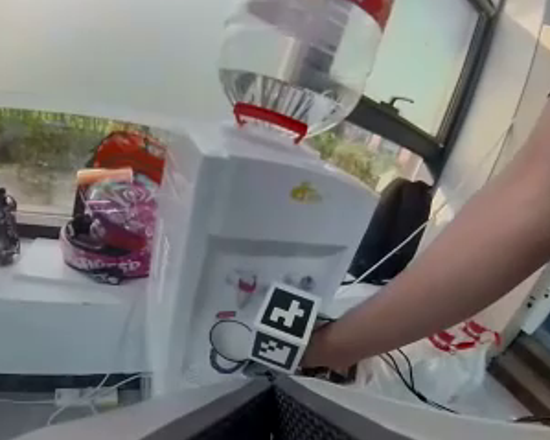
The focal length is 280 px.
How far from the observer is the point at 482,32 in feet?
3.624

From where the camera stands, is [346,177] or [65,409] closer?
[346,177]

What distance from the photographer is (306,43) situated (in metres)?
0.334

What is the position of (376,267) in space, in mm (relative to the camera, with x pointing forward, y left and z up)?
(1148, -438, -205)

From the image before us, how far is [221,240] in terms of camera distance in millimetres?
352

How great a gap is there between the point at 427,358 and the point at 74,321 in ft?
3.368

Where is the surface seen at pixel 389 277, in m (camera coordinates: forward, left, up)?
(1.196, -0.521, -0.258)

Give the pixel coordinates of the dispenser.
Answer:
(262, 242)

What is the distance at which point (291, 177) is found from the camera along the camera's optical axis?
1.147 feet

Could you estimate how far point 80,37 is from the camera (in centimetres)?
63.7

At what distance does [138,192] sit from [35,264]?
380 millimetres

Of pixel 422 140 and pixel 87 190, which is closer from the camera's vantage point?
pixel 87 190

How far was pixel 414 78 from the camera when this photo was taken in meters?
1.128

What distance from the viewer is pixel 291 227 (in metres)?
0.387

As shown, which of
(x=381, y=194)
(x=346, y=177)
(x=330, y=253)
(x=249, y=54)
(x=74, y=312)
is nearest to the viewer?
(x=249, y=54)

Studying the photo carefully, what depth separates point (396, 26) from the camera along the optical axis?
3.190 feet

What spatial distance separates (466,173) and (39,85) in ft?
5.881

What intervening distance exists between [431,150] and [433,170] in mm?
117
